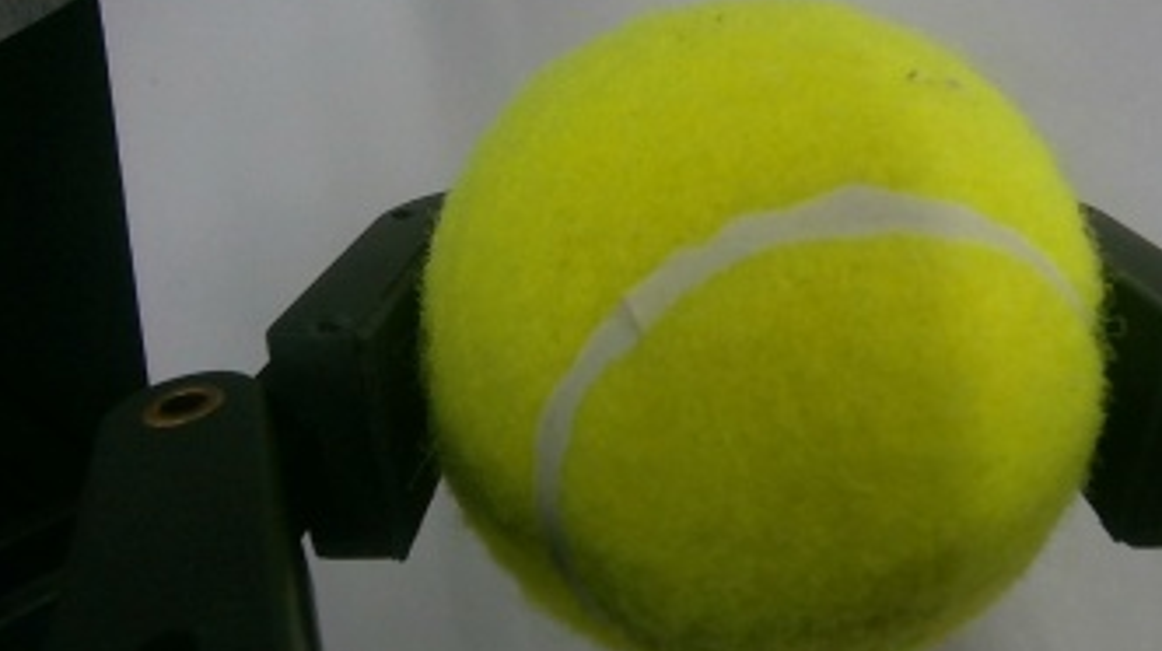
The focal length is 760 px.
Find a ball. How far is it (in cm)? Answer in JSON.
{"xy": [764, 288], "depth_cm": 5.7}
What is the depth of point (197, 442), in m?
0.07
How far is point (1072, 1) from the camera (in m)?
0.15
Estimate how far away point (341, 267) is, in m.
0.08
